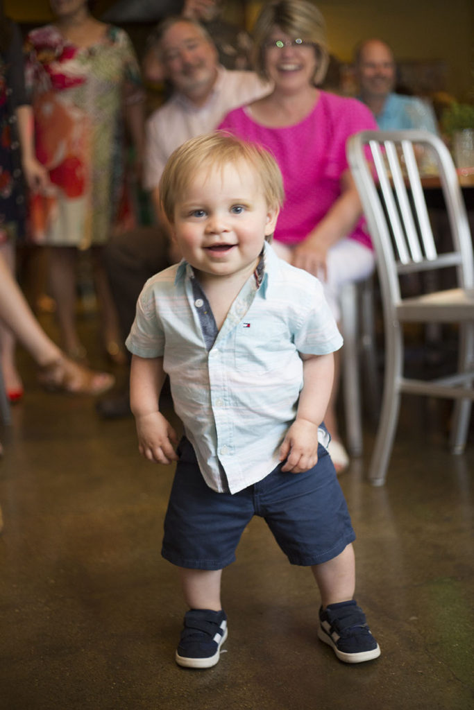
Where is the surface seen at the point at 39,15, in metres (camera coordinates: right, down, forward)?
(-0.72, -1.24, 2.82)

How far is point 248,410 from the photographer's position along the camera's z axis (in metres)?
1.01

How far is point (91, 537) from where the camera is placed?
5.04ft

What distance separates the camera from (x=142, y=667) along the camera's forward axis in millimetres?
1078

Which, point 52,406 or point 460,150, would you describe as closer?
point 460,150

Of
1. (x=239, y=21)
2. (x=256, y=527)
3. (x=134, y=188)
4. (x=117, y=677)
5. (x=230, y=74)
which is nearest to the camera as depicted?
(x=117, y=677)

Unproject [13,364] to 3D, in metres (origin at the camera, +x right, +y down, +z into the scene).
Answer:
(-0.80, 0.03, 2.76)

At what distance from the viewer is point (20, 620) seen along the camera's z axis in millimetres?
1218

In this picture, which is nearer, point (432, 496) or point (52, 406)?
point (432, 496)

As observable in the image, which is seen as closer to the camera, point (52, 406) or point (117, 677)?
point (117, 677)

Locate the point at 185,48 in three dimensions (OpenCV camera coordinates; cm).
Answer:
(-15, -90, 228)

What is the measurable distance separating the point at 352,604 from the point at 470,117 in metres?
1.37

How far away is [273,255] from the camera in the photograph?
1.04 meters

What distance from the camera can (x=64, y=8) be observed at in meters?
2.67

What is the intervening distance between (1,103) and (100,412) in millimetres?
966

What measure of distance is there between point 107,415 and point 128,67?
50.6 inches

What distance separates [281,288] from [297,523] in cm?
32

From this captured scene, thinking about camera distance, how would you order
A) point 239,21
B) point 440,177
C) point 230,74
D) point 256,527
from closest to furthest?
point 256,527 < point 440,177 < point 230,74 < point 239,21

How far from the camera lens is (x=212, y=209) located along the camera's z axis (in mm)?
951

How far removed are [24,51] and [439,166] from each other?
5.35 ft

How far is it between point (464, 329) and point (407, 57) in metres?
6.13

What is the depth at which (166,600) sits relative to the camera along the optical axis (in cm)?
127

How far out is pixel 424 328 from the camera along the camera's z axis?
3270mm
